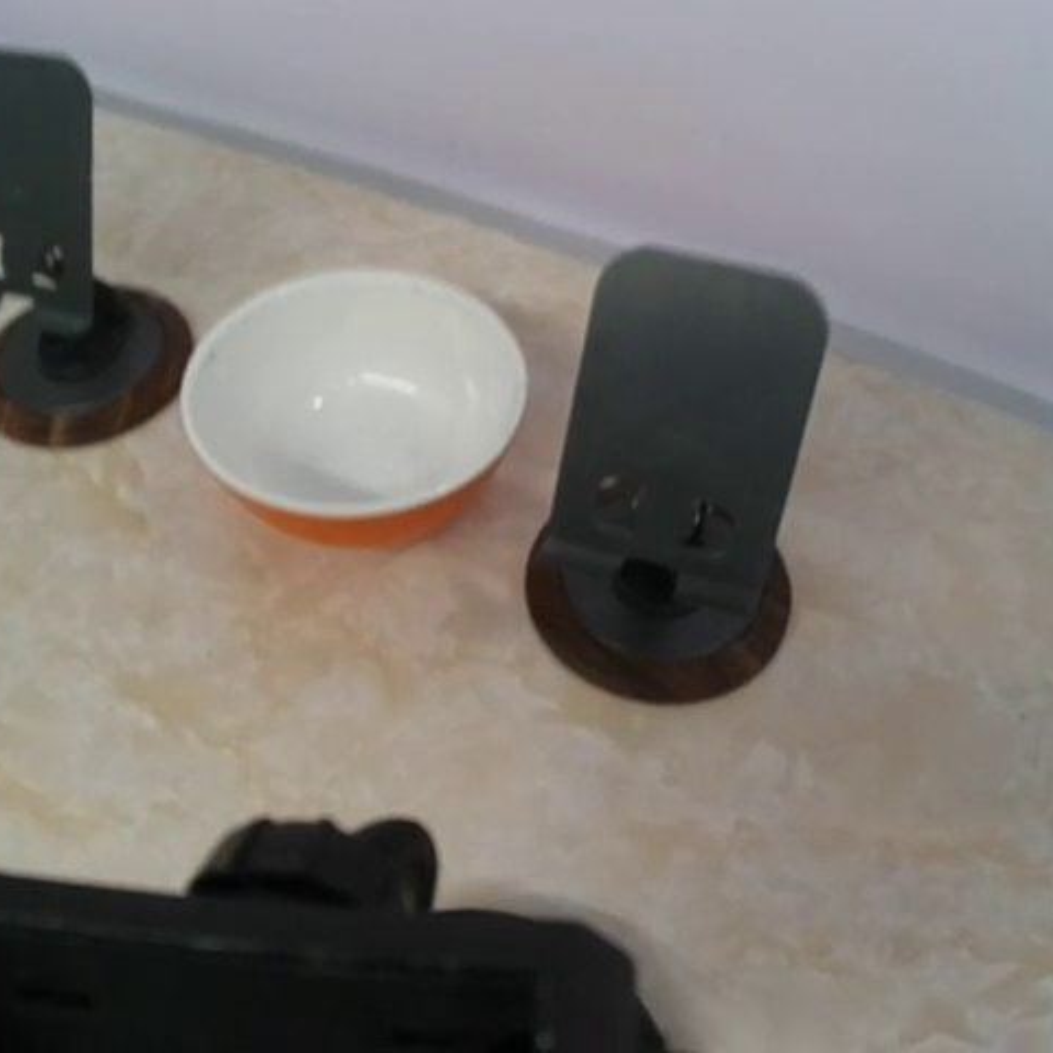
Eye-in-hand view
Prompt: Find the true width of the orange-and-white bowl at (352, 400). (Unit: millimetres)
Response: 115 millimetres

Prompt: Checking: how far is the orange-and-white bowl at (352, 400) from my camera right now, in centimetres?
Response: 42 centimetres

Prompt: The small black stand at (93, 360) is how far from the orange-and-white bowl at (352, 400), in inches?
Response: 5 inches

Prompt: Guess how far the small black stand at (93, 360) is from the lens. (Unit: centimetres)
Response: 43 centimetres

